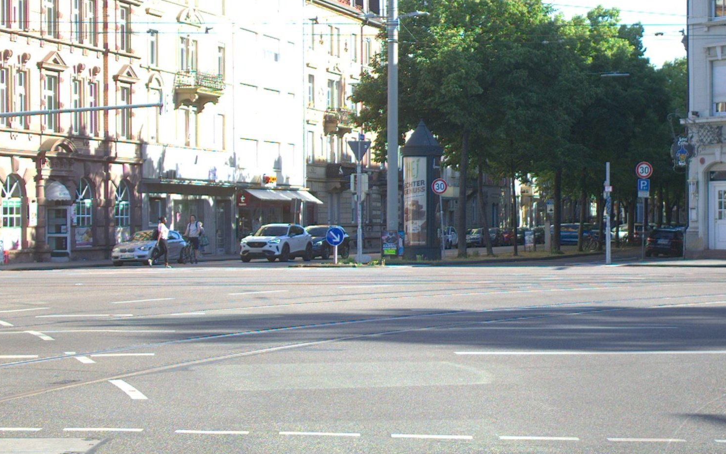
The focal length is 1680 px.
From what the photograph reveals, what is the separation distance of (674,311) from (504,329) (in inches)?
174

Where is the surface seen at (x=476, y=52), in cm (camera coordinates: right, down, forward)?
(447, -683, 6629)

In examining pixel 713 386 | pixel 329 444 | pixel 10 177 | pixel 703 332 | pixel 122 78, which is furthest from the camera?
pixel 122 78

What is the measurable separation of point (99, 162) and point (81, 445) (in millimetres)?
62603

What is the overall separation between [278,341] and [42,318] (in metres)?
5.25

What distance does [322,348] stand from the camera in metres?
17.5

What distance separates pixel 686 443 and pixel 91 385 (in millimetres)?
5156

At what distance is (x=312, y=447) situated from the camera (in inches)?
406

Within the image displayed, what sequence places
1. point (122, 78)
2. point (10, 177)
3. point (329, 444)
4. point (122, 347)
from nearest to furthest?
1. point (329, 444)
2. point (122, 347)
3. point (10, 177)
4. point (122, 78)

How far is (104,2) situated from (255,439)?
208ft

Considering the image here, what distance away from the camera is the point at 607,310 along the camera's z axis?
77.2ft

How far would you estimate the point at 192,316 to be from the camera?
883 inches

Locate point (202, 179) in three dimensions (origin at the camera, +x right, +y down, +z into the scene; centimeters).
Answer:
(-756, -222, 7925)

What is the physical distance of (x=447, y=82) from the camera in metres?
67.0

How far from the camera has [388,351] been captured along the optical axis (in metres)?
17.1

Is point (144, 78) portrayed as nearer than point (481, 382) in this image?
No

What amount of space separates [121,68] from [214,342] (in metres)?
56.9

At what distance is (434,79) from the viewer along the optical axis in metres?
68.6

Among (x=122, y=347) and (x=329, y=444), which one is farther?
(x=122, y=347)

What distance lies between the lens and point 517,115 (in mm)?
72328

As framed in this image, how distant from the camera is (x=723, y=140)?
58.9 metres

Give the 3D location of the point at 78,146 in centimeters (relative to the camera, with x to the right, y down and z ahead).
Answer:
(-1171, -328, 6949)
